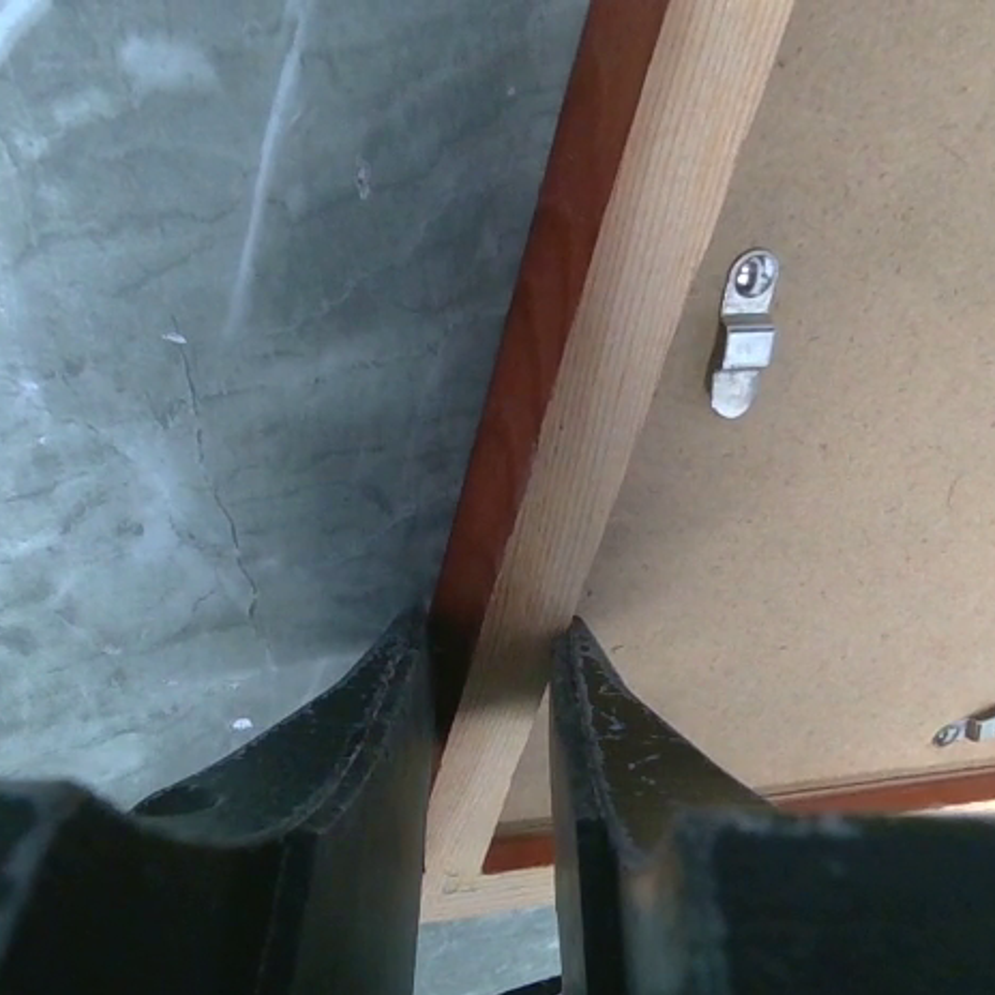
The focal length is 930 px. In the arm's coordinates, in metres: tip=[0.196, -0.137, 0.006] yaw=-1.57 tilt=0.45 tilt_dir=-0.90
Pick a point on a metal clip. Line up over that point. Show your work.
Metal clip: pixel (749, 333)
Spot straight below the gripper: (497, 628)
Offset right in the picture ~ 0.035 m
Offset up in the picture ~ 0.048 m
Picture right, in the arm's axes = (cos(yaw), sin(yaw)) = (cos(-1.57), sin(-1.57)) = (0.001, -1.000)
Picture up, in the arm's axes = (-sin(yaw), cos(yaw)) = (1.000, 0.001)
Move = offset right * picture right + offset up * picture up = 0.035 * (0.001, -1.000) + 0.048 * (1.000, 0.001) = (0.048, -0.035) m
Target = tip + move = (0.196, -0.137) + (0.048, -0.035) = (0.244, -0.172) m
Distance to move = sqrt(0.048**2 + (-0.035)**2) = 0.059 m
Already lined up (within 0.02 m)? 0.059 >= 0.02, so no
